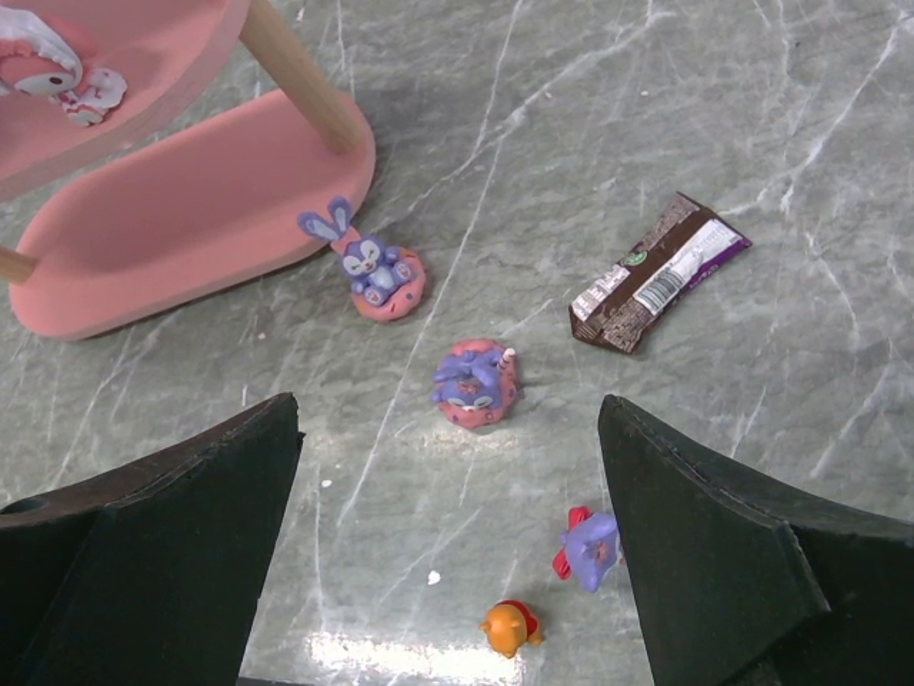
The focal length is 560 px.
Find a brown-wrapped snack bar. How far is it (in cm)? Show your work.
Location: (690, 242)
Edges: (592, 344), (718, 215)
Size in the image = √((718 − 592)² + (344 − 215)²) = 180 px
True size ≈ 12.1 cm
Depth = focal length × true size ÷ size in the image = 560 × 12.1 ÷ 180 = 37.6 cm
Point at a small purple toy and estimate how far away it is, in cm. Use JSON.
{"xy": [591, 550], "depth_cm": 29.4}
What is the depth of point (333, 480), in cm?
41.8
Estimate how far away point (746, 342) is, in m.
0.36
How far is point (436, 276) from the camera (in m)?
0.44
